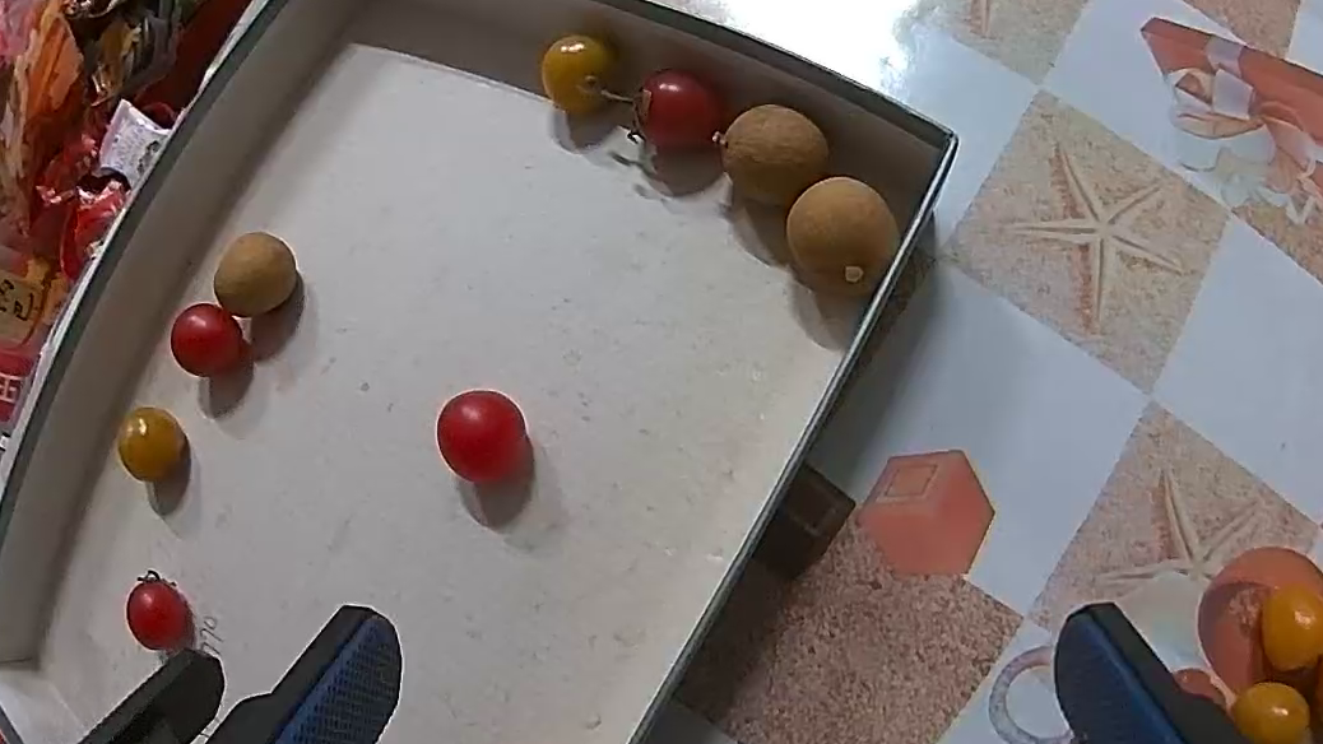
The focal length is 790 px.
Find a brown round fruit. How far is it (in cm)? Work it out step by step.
Pixel: (776, 150)
Endpoints: (734, 186), (810, 120)
Span in pixels = sqrt((810 - 734)**2 + (186 - 120)**2) = 101 px
Real span ~ 2.4 cm
Depth = focal length * real span / span in pixels = 790 * 2.4 / 101 = 18.8 cm
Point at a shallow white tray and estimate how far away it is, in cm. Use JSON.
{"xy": [472, 242], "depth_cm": 20.3}
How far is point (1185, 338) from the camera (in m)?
0.180
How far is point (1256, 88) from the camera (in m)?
0.190
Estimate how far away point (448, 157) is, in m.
0.210
